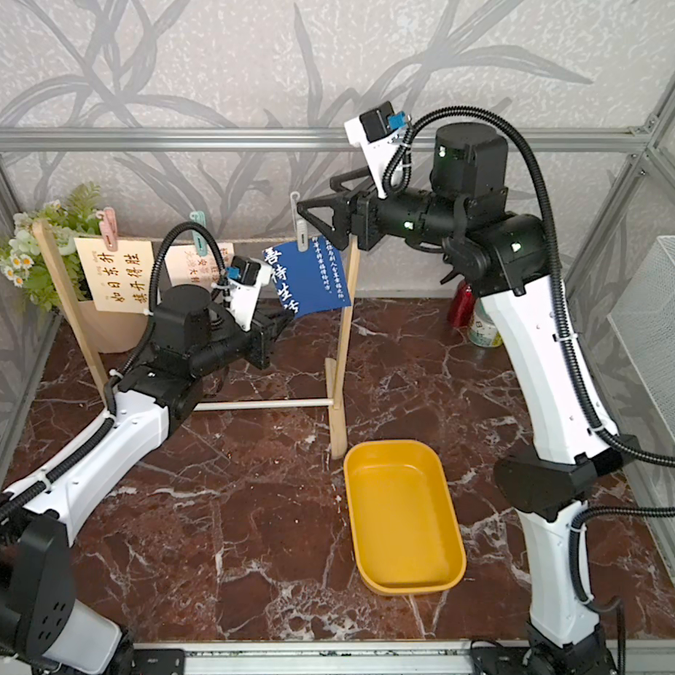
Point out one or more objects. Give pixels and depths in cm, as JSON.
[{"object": "yellow plastic tray", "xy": [402, 480], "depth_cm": 94.5}]
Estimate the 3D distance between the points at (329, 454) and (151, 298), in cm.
50.2
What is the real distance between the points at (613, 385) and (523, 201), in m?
0.425
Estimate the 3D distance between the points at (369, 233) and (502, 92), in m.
0.520
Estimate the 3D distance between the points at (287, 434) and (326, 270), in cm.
37.9
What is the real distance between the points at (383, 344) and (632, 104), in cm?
61.3
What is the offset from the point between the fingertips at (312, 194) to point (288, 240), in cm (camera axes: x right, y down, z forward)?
-3.0, 5.2, 2.5
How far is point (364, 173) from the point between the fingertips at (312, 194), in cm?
6.9
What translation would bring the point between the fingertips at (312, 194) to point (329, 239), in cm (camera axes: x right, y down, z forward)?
1.8, 6.4, -4.5
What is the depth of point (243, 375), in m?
1.091
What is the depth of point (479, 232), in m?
0.517
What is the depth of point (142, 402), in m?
0.586
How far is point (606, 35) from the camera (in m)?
0.852
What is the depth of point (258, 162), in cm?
102.0
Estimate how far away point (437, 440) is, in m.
0.994
